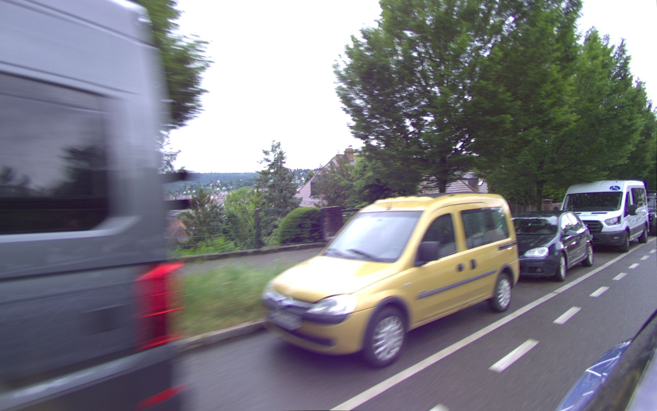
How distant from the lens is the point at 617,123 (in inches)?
446

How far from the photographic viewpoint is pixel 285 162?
2997 cm

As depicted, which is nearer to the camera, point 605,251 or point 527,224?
point 527,224

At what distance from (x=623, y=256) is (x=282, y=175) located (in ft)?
68.8

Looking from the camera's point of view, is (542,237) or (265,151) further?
(265,151)

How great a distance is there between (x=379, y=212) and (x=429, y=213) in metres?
0.83

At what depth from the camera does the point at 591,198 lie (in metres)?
13.8

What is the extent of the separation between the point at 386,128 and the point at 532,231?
470 centimetres

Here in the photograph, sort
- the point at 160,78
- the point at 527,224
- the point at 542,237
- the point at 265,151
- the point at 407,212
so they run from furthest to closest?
1. the point at 265,151
2. the point at 527,224
3. the point at 542,237
4. the point at 407,212
5. the point at 160,78

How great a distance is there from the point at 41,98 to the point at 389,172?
8384mm

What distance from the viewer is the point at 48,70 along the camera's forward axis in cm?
160

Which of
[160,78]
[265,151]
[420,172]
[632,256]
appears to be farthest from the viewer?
[265,151]

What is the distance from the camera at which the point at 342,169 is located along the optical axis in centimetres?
2251

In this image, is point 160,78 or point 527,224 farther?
point 527,224

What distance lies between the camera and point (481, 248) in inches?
183

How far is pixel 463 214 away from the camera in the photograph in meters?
4.55

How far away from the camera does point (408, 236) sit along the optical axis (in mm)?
6123

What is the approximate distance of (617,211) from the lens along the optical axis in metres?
11.2

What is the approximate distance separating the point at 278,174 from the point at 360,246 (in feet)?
72.7

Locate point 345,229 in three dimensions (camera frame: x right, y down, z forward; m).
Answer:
(0.31, 0.39, 4.92)

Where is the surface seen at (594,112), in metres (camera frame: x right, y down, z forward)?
(9.72, -3.07, 12.21)

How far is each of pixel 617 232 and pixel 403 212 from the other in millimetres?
10631

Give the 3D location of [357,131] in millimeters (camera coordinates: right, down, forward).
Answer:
(906, -1825, 9182)
